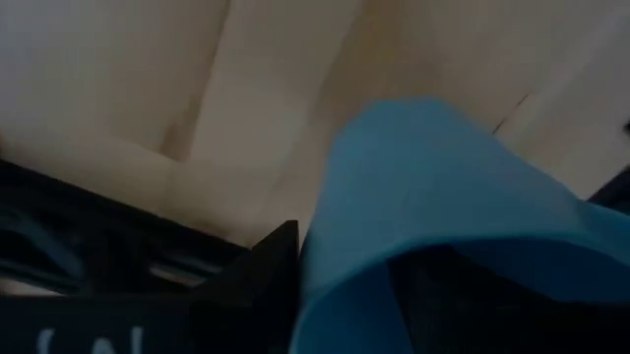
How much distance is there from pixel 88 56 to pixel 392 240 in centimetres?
15.2

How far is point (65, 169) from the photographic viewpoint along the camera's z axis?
174 mm

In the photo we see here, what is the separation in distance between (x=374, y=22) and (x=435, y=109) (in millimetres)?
45

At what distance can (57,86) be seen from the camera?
0.15 m

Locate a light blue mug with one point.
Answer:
(444,187)

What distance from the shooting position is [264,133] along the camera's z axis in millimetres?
157

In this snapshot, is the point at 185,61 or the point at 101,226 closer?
the point at 185,61

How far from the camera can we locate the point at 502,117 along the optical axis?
0.482 feet

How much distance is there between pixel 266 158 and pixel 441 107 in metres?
0.09

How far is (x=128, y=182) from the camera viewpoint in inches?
6.96

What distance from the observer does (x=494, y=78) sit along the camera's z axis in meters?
0.14

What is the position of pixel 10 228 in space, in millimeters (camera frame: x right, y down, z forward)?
(-156, 25, 160)

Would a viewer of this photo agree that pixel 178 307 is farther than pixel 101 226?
No

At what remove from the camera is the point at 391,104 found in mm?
144

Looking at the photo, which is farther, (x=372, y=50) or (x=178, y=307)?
(x=372, y=50)

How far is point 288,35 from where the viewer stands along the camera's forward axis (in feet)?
0.43

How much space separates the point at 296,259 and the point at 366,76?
87 millimetres

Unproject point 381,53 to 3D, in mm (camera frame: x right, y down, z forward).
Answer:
(27, -53, 134)
